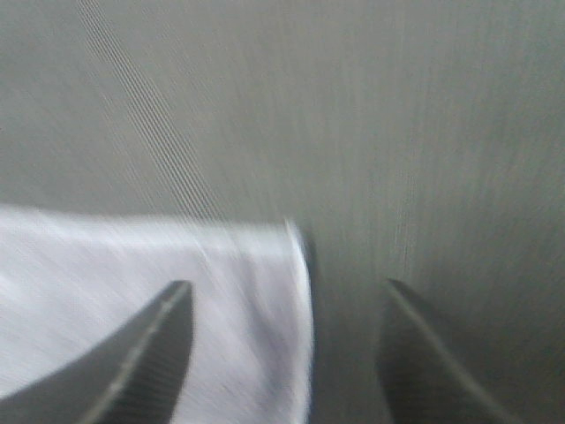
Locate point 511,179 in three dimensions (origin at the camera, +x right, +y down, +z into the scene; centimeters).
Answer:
(9.9, -0.7, 19.2)

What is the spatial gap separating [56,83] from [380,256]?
0.22 metres

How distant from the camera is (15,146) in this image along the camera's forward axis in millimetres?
249

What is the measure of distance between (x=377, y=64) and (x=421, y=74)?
0.02 metres

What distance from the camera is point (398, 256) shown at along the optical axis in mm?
184

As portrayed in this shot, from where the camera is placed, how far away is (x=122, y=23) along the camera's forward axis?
0.28 meters

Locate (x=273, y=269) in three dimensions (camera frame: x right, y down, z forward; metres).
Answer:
(-0.004, 0.031, 0.189)

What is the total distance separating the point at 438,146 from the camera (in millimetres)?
205

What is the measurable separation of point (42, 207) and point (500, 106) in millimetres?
230

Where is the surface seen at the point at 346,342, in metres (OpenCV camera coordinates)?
(0.025, 0.056, 0.171)

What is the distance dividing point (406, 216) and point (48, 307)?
0.537ft

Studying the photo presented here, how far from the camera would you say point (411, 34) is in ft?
0.78

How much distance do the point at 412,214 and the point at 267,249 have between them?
6.5 centimetres

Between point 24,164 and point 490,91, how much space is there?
0.24 metres

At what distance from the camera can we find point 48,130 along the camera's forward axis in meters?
0.25

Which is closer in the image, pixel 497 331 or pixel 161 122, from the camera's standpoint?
pixel 497 331

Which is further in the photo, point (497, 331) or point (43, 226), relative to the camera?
point (43, 226)

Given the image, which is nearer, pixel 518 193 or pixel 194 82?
pixel 518 193

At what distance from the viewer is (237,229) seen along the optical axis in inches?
7.94

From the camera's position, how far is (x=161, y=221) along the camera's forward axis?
0.21 metres

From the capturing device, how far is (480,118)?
209 mm
